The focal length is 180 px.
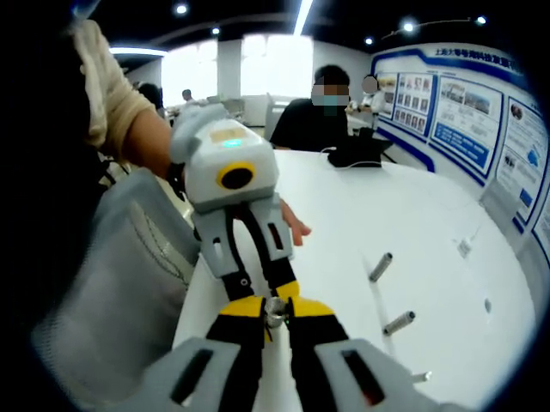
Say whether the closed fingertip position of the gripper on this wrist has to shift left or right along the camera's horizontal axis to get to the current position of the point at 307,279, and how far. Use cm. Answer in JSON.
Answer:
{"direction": "right", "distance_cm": 3.8}

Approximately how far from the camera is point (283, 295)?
13.8 cm

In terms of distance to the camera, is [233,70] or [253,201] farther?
[233,70]

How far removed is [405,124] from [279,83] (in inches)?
115.13

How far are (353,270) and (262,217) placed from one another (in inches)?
7.24

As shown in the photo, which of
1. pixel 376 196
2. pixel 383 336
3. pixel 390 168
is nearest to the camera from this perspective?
pixel 383 336

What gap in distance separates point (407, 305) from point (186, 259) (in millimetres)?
366

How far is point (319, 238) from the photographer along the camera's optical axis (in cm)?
31.0

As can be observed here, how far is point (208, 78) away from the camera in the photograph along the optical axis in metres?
3.36

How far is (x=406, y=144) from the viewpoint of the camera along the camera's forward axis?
2.41 metres

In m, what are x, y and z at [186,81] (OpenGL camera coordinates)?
(-2.385, 3.400, -3.319)

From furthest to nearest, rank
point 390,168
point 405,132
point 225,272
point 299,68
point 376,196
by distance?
point 299,68 → point 405,132 → point 390,168 → point 376,196 → point 225,272

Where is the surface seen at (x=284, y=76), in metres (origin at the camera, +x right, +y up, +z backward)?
(0.167, 3.219, -3.390)

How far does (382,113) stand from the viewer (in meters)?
3.00

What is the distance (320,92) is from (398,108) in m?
2.95

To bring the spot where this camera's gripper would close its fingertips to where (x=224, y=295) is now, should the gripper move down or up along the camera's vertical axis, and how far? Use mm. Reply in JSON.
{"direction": "down", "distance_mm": 50}

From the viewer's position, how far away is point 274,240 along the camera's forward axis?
0.523 ft

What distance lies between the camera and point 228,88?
3.60 metres

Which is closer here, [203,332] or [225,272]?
[225,272]

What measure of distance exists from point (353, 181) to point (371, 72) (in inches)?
184.72

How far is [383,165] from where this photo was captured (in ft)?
2.09

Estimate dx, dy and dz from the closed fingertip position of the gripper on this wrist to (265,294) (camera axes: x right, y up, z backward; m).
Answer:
(-0.021, -0.048, -0.097)

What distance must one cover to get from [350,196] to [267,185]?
13.25 inches

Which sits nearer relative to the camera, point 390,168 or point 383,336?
point 383,336

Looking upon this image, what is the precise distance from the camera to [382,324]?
7.03 inches

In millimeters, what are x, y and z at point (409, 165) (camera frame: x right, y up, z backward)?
(2264, 815, -2425)

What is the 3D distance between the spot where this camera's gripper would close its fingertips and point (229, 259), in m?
0.05
